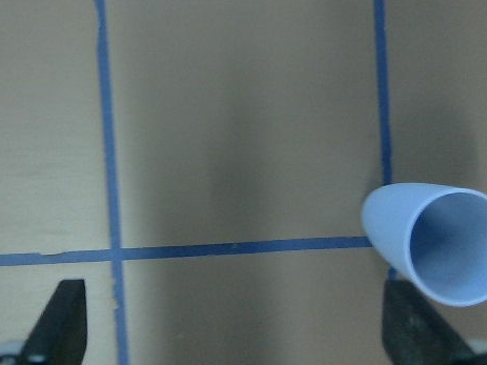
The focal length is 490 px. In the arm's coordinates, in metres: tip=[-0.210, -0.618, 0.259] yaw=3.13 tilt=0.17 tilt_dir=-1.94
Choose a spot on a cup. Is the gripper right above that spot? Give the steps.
Cup: pixel (448, 239)
Where the gripper would land: (192, 196)
Error right in the image ≈ 0.210 m
Error up in the image ≈ -0.037 m
Image right, in the arm's axes = (cos(yaw), sin(yaw)) = (cos(3.13), sin(3.13)) = (-1.000, 0.012)
Image up, in the arm's axes = (-sin(yaw), cos(yaw)) = (-0.012, -1.000)
Move = error right × image right + error up × image up = 0.210 × (-1.000, 0.012) + (-0.037) × (-0.012, -1.000) = (-0.210, 0.040) m
Target = tip + move = (-0.210, -0.618) + (-0.210, 0.040) = (-0.420, -0.578) m
Length of the move = √((-0.210)² + 0.040²) = 0.214 m
Lined up (within 0.02 m)? 0.214 ≥ 0.02, so no
